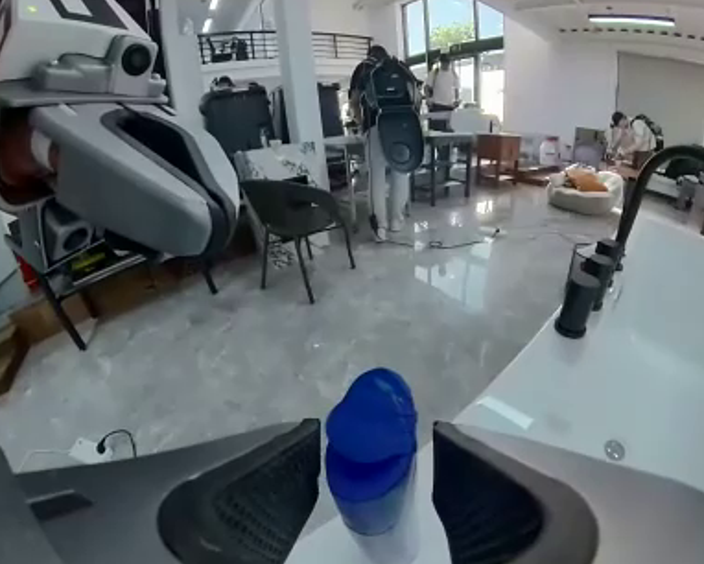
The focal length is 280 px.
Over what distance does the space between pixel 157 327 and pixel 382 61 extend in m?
2.251

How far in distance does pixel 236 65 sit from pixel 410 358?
8181mm

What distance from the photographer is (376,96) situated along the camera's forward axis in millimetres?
1679

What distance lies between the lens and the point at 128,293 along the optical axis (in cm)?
187.7

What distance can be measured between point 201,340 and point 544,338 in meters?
1.522

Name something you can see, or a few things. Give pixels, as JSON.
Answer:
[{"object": "blue-capped bottle", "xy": [371, 459]}]

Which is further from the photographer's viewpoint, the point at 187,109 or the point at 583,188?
the point at 583,188

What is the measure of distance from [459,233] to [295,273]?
1381 millimetres

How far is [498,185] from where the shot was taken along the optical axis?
3.704 m

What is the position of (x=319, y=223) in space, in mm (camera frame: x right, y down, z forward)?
(-176, -314, 1494)

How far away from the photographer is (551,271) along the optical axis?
5.220ft

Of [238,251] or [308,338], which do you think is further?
[238,251]

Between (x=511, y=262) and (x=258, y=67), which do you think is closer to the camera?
(x=511, y=262)

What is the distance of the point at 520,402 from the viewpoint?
0.253m

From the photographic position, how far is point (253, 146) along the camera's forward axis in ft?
7.418

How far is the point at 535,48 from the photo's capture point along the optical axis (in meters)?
3.555

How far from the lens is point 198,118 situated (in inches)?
78.36

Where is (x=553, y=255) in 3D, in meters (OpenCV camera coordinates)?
(1.492, -0.206, 1.769)
